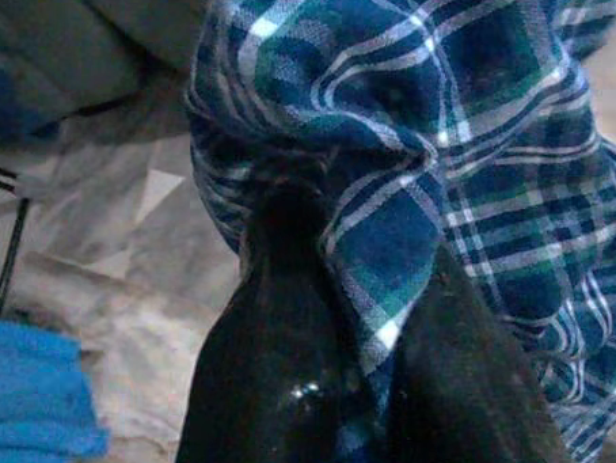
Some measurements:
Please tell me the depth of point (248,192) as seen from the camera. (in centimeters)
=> 9.4 cm
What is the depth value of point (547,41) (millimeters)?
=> 73 mm
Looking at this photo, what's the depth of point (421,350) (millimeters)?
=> 58 mm
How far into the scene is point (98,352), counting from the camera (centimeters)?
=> 104.5 cm
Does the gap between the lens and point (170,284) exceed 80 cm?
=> yes
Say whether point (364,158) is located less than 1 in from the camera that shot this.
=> no
